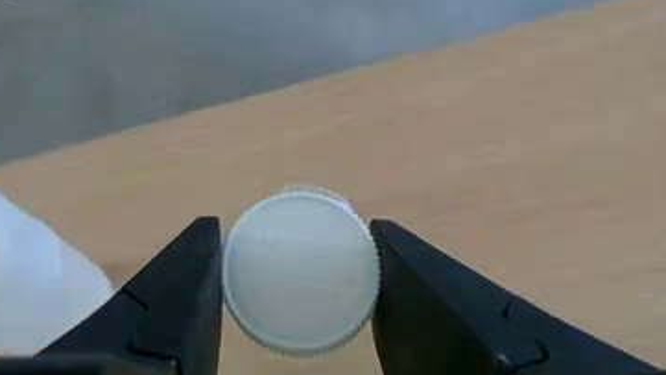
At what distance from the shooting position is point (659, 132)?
0.630 feet

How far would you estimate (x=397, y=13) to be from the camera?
4.728 ft

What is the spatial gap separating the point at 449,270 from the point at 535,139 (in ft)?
0.381

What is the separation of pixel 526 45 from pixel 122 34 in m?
1.434

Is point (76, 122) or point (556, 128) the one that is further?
point (76, 122)

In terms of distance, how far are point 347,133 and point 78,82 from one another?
1.384m

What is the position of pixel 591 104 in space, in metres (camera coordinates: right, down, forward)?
(0.079, -0.026, 0.197)

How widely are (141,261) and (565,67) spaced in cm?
14.8

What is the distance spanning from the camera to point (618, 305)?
171 mm

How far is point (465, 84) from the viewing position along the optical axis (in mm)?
201

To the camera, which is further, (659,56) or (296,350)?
(659,56)

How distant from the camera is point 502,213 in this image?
0.183m

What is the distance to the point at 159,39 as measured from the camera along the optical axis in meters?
1.447

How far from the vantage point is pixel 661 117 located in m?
0.194

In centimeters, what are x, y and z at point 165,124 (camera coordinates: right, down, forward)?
(-5.8, -2.2, 19.9)

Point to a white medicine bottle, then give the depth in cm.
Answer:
[299,274], 9.8 cm

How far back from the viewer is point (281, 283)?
0.320 ft

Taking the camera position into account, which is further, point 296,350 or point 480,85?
point 480,85
